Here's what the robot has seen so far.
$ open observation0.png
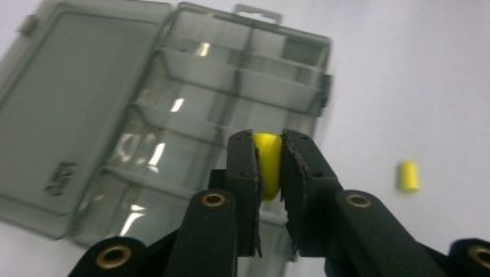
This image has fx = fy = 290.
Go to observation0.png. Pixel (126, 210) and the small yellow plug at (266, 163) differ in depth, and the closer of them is the small yellow plug at (266, 163).
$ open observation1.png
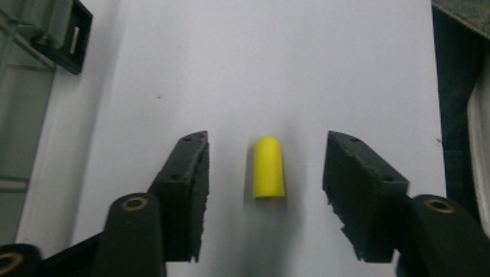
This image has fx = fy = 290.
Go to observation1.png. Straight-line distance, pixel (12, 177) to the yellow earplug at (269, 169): 3.8 inches.
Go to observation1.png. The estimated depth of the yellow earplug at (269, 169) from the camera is 4.5 inches.
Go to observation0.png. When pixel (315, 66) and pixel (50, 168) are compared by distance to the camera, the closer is pixel (50, 168).
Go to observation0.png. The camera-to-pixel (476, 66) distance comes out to 11.1 inches.
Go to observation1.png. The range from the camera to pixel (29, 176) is 4.4 inches.
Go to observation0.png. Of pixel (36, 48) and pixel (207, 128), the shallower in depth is pixel (207, 128).
